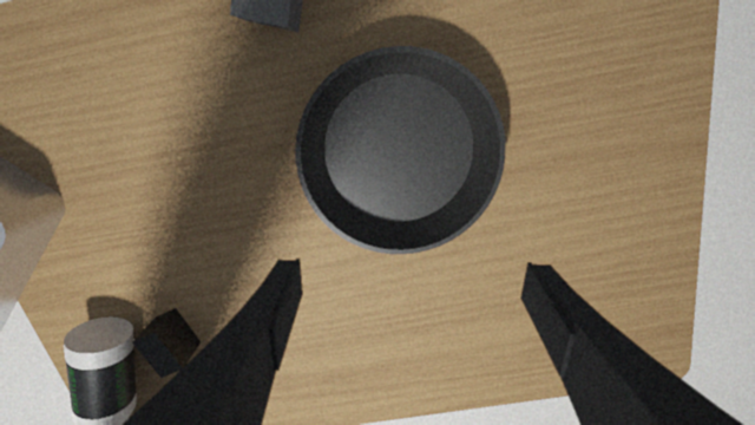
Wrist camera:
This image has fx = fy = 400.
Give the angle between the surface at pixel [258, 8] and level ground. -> 0 degrees
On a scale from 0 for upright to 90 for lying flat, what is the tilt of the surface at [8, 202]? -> 0 degrees
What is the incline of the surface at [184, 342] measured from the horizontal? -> 90 degrees
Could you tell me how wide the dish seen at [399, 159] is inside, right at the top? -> 13 centimetres
